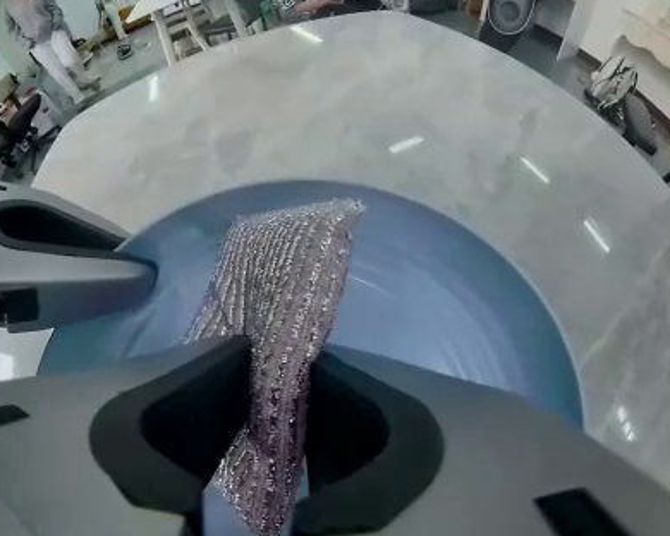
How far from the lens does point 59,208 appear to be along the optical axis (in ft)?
0.290

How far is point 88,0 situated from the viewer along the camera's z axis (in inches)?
72.86

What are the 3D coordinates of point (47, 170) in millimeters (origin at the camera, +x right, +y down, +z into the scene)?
(-369, -110, 193)

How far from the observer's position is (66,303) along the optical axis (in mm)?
75

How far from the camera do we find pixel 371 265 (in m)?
0.141

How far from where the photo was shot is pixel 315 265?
0.096 meters

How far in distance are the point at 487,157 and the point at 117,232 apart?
0.872 ft

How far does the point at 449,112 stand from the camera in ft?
0.694

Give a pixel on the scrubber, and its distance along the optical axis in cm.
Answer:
(286, 282), 9.8 cm

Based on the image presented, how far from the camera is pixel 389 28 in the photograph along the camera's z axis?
11.81 inches

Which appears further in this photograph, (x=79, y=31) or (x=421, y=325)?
(x=79, y=31)

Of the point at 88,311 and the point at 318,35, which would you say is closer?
the point at 88,311

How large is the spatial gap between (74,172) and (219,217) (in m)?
0.242

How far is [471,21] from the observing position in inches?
78.54

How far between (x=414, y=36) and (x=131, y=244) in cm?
42.7

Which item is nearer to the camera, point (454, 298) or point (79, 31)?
point (454, 298)

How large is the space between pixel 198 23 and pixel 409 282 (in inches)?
86.18

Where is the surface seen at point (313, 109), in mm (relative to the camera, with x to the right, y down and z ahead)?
(-15, -146, 214)
